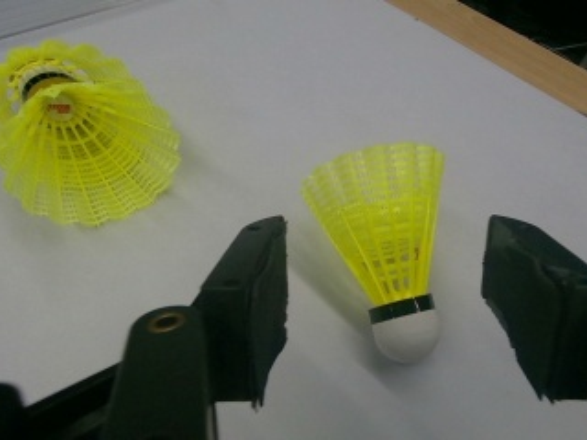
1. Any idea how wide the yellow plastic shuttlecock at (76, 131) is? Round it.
Roughly 7 centimetres
